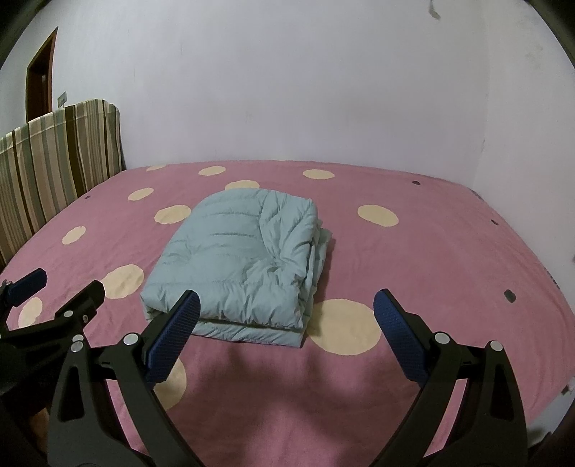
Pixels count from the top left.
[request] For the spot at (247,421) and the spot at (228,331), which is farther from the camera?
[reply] The spot at (228,331).
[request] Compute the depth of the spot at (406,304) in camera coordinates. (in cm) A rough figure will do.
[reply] 29 cm.
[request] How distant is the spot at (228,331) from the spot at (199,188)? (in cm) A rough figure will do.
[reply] 53 cm.
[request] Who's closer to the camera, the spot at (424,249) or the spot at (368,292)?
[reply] The spot at (368,292).
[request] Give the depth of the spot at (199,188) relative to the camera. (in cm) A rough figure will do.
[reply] 66 cm.
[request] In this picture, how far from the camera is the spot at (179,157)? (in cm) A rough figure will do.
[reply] 93 cm.
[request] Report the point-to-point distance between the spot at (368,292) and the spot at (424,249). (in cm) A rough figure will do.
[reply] 19 cm.
